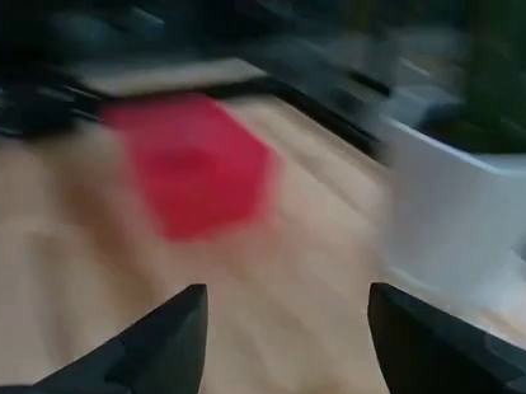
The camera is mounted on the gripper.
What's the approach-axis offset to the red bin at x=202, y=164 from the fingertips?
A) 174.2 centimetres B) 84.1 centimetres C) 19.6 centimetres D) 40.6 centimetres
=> D)
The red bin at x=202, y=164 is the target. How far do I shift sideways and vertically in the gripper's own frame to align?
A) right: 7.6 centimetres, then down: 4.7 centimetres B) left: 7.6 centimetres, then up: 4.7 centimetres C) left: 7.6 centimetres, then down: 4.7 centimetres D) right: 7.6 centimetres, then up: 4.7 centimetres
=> C)
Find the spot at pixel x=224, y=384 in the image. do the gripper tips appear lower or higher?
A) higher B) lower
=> A)
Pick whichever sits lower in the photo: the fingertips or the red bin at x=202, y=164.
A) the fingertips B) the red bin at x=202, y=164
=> A)
